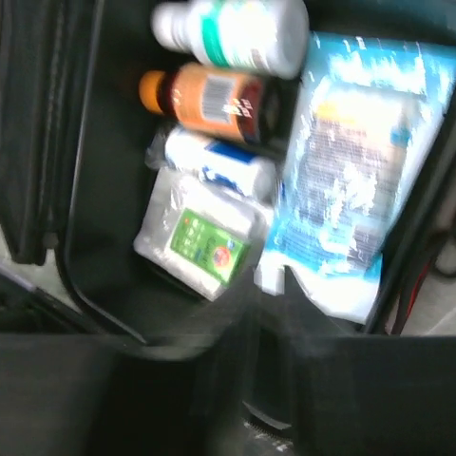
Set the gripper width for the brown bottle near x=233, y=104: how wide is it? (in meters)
I'd say 0.04 meters.
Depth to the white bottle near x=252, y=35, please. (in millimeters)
The white bottle near x=252, y=35 sits about 215 millimeters away.
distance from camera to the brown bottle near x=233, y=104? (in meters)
0.23 meters.
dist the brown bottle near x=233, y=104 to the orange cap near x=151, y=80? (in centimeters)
Best guess: 7 centimeters.
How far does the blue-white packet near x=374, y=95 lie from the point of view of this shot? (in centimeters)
Somewhere near 23 centimeters.
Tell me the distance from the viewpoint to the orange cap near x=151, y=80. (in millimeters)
Looks like 258 millimeters.
